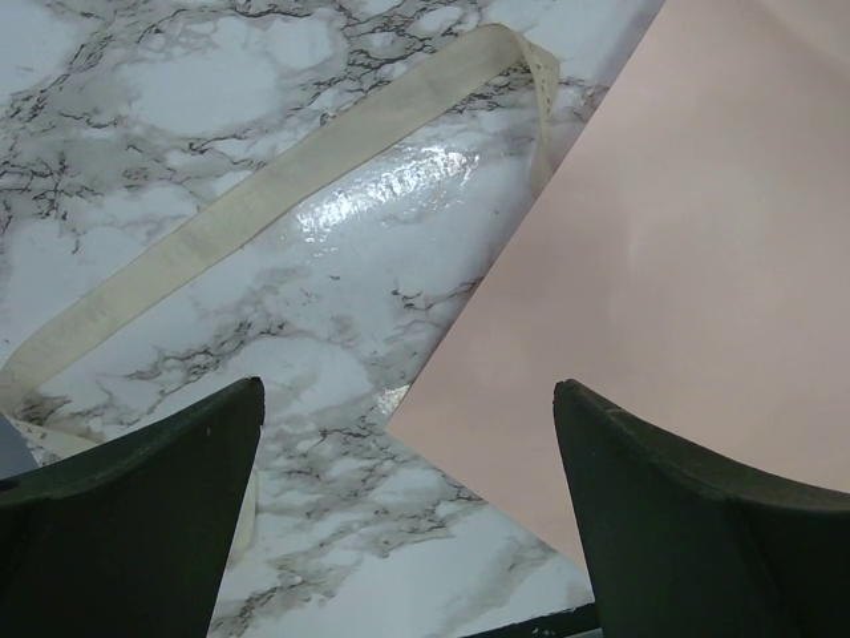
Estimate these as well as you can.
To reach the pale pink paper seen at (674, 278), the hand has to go right.
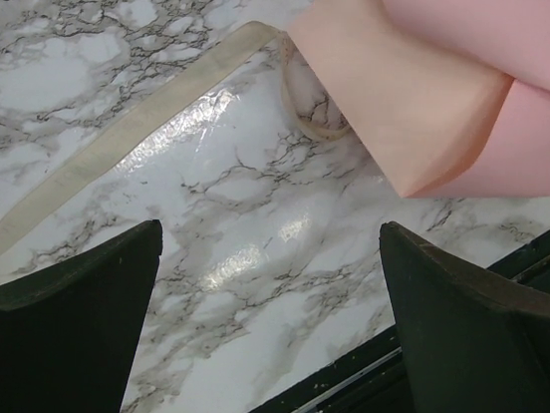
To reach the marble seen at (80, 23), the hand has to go left.
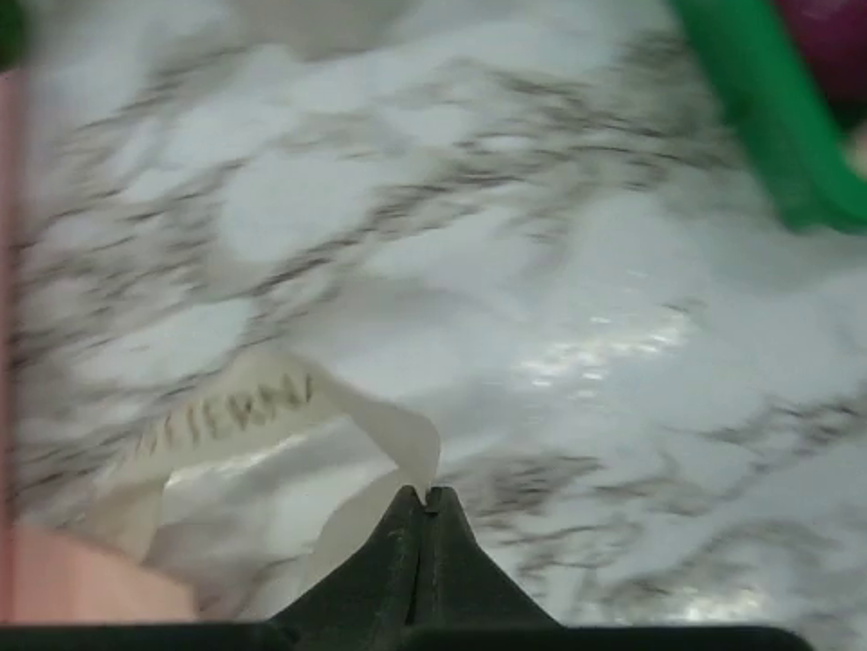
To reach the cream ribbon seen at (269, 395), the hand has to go left.
